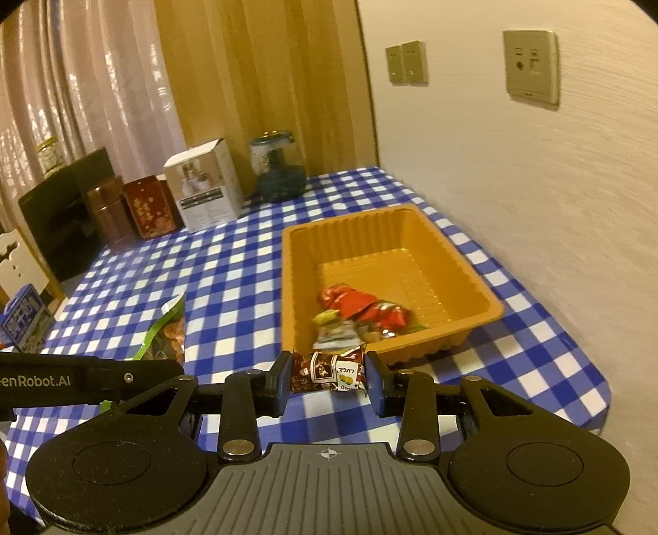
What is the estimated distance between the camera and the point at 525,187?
0.318m

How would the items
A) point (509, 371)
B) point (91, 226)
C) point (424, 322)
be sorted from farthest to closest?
point (91, 226), point (424, 322), point (509, 371)

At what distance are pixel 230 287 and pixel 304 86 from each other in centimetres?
55.3

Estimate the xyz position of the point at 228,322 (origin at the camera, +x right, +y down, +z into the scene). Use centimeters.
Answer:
(-14.1, 5.4, 42.1)

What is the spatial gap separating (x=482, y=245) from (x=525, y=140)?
0.203 m

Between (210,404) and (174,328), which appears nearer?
(210,404)

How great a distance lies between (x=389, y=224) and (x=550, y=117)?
0.971ft

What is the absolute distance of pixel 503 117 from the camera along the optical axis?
1.008 feet

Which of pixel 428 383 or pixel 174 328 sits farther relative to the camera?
pixel 174 328

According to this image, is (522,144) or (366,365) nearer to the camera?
(366,365)

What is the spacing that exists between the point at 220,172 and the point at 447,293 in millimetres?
534

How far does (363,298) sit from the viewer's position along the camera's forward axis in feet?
1.174

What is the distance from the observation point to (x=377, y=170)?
809mm

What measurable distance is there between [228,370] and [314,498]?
0.335 m

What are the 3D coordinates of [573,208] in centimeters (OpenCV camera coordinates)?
(26.6, -8.2, 24.7)

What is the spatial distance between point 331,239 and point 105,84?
1.658 metres

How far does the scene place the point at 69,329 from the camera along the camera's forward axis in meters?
0.462

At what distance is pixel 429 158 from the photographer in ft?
1.801

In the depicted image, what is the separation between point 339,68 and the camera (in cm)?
65.9

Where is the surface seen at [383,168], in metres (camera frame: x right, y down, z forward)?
(0.160, -0.328, 0.824)

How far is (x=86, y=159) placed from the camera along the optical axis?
76.1cm

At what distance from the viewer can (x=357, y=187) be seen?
727 mm

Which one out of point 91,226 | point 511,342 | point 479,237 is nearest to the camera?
point 511,342
